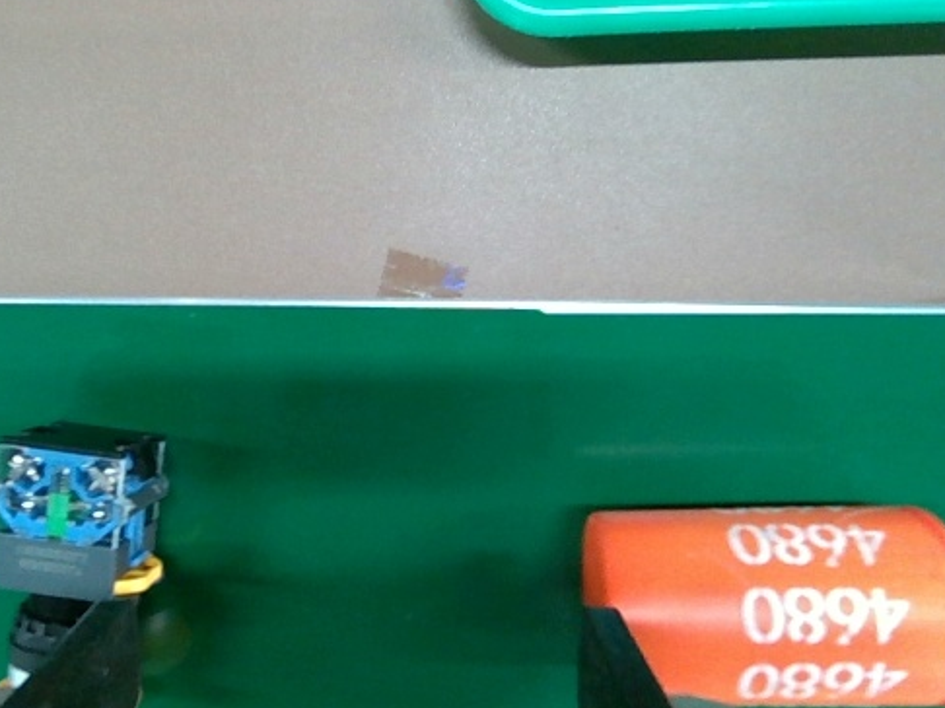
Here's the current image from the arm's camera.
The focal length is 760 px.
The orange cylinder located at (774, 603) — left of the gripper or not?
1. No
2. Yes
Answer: 1
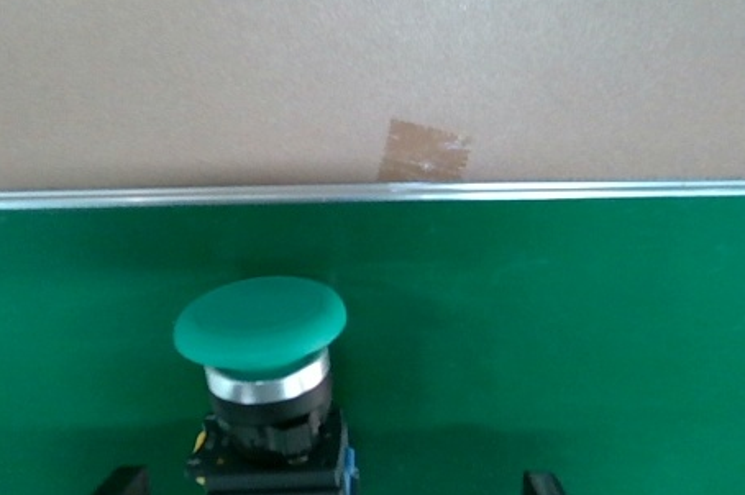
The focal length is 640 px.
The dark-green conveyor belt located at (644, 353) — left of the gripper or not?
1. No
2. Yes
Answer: 1
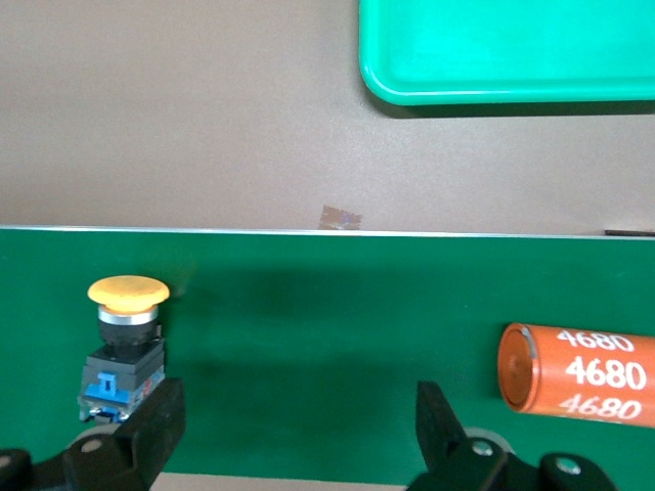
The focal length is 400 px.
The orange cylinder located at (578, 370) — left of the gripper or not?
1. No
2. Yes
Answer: 1
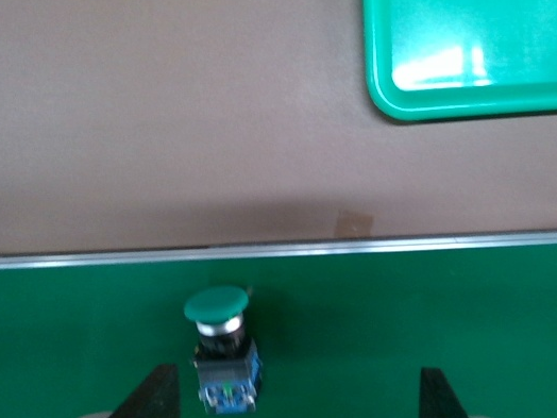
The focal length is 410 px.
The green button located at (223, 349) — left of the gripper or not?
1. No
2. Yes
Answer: 2
